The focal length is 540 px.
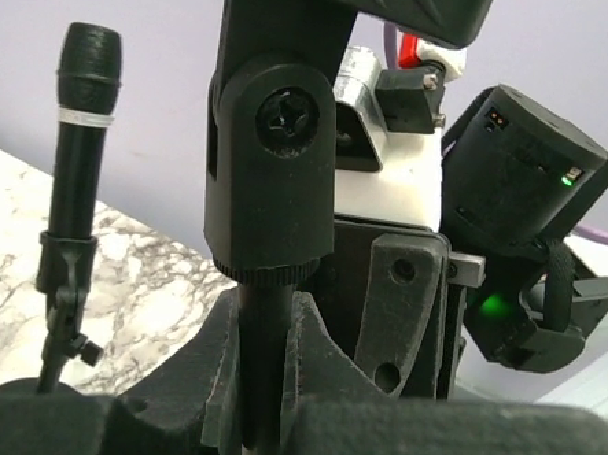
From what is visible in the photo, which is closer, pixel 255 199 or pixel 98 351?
pixel 255 199

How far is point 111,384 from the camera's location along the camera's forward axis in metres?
0.56

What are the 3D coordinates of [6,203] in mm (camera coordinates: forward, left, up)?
(694, 391, 31)

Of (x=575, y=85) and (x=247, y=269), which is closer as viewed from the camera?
(x=247, y=269)

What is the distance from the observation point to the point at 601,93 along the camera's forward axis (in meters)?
0.65

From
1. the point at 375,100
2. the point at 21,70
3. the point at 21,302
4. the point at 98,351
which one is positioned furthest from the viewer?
the point at 21,70

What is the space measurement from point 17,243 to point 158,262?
17.8 centimetres

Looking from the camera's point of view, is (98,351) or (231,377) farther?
(98,351)

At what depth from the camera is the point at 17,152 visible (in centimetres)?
81.0

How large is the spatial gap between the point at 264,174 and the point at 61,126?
352 millimetres

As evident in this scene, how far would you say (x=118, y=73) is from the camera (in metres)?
0.40

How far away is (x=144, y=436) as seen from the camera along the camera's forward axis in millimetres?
43

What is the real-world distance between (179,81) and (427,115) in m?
0.60

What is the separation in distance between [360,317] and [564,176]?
10.9 centimetres

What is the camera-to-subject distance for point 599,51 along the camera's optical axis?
2.050ft

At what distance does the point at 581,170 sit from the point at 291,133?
0.17 metres

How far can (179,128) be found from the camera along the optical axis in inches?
29.37

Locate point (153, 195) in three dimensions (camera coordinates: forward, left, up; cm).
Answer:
(80.3, 22.7, 4.8)

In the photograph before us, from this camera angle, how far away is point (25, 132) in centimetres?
79.4

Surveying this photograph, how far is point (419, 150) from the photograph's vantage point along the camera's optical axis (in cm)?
18.1

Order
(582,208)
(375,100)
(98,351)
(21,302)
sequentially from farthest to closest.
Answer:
(21,302) > (98,351) > (582,208) > (375,100)

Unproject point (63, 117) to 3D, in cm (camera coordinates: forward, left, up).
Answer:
(38.7, 17.5, 8.0)

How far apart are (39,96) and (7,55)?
2.62 inches
